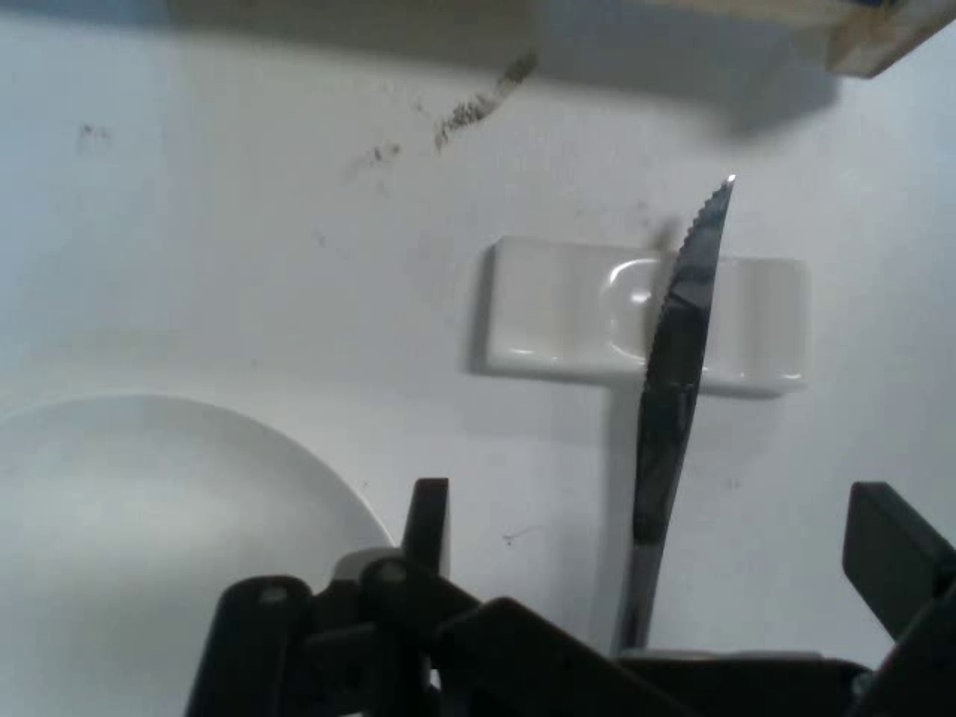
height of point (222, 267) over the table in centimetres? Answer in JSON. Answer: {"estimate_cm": 0.0}
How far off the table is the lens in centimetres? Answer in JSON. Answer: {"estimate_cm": 30.0}
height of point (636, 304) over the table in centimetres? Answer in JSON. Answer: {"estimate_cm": 1.8}
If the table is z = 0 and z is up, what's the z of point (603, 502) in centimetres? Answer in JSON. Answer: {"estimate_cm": 0.0}
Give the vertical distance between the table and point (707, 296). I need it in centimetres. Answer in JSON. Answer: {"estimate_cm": 2.2}
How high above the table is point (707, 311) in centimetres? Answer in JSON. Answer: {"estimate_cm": 2.2}
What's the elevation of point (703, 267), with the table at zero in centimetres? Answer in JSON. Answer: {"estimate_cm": 2.3}
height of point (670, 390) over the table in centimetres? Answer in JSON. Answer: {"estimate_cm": 1.7}
